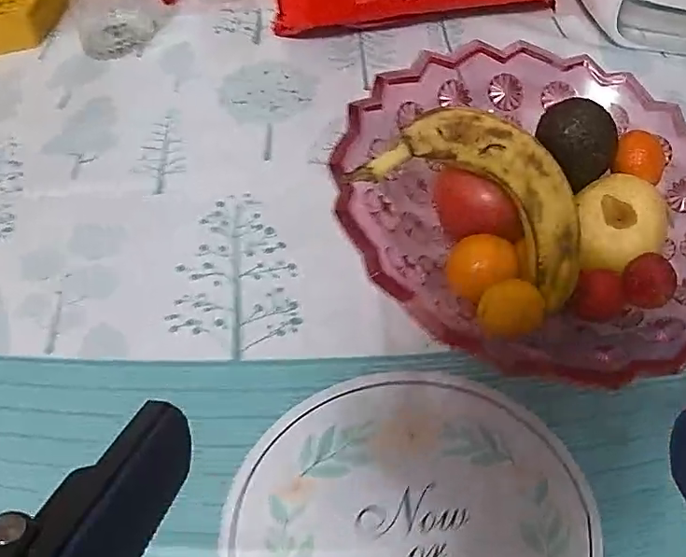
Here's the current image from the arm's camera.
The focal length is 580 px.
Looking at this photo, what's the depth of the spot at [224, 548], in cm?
The camera is 27.8 centimetres from the spot at [224, 548].

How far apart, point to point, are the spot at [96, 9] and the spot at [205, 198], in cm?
roughly 24.3 centimetres

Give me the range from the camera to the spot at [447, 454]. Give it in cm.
Roughly 30.6 centimetres.

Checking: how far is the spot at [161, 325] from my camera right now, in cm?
35.0 centimetres from the camera.

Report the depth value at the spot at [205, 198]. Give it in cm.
About 40.6 centimetres from the camera.

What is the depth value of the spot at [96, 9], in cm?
That's 46.5 centimetres.

